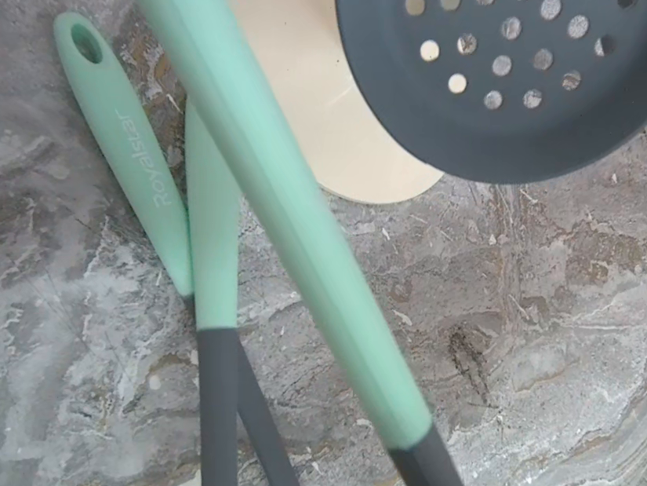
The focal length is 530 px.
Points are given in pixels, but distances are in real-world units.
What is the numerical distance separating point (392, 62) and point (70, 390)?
0.157 meters

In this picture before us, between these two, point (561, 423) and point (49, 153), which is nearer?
point (49, 153)

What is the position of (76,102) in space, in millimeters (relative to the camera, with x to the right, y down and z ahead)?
(-87, -46, 225)

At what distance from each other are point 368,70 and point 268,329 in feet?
0.424

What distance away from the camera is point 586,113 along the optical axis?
149 millimetres

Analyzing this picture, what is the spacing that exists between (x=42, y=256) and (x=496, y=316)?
221mm

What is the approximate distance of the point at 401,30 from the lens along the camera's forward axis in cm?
14.6

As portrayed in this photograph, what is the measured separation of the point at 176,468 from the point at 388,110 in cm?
15.6

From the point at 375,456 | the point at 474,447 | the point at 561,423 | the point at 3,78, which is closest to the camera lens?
the point at 3,78

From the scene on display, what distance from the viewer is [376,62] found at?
0.146 m

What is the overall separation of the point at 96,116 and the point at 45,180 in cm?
2.8

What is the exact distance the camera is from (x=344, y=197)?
0.867 feet

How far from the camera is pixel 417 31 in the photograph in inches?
5.76

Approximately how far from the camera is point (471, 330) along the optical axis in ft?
0.954

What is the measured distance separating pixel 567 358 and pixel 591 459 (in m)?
0.071

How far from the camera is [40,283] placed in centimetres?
21.1

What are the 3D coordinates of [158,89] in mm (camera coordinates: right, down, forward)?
(-62, -55, 238)

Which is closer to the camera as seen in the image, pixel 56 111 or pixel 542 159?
pixel 542 159

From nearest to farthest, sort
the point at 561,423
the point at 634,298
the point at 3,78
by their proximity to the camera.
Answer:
the point at 3,78, the point at 561,423, the point at 634,298

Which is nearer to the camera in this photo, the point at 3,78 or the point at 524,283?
the point at 3,78

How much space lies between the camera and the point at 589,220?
35.0 centimetres

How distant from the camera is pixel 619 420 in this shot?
13.42 inches

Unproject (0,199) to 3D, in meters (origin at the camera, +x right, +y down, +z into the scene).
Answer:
(-0.106, -0.012, 0.210)
